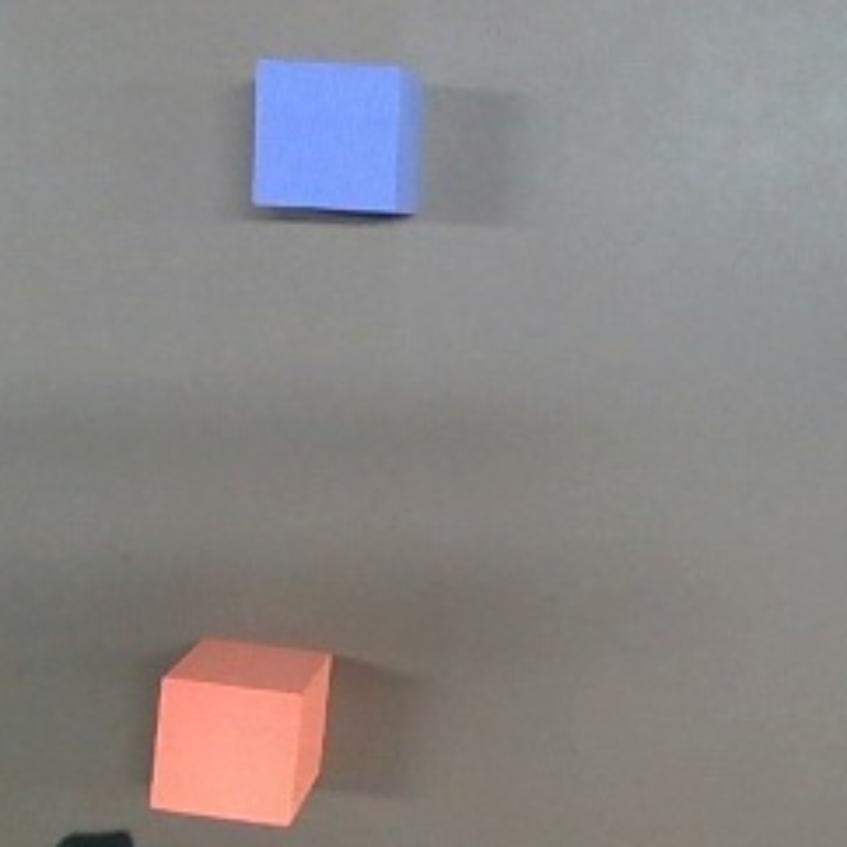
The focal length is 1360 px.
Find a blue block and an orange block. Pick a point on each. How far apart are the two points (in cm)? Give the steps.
Blue block: at (334, 124), depth ≈ 55.2 cm
Orange block: at (243, 705), depth ≈ 58.1 cm
Difference in the image plane ≈ 24.9 cm
Depth difference = 58.1 - 55.2 = 2.9 cm
Distance = sqrt(difference in the image plane^2 + depth difference^2) = sqrt(24.9^2 + 2.9^2) = 25.1 cm
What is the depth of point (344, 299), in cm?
62.1
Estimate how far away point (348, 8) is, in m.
0.607
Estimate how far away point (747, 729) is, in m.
0.639
